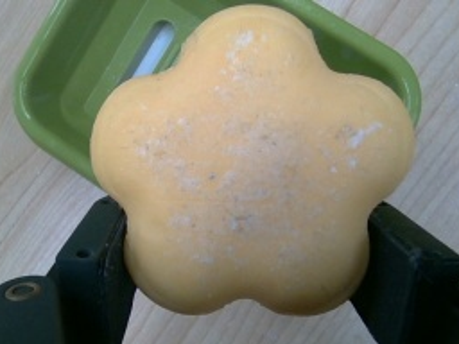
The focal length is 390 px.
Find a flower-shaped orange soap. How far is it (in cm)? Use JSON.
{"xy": [253, 146], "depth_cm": 6.0}
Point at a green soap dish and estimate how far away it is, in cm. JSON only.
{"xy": [97, 36], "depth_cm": 15.2}
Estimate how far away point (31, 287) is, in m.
0.065
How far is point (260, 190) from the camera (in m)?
0.061
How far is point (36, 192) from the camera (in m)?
0.181
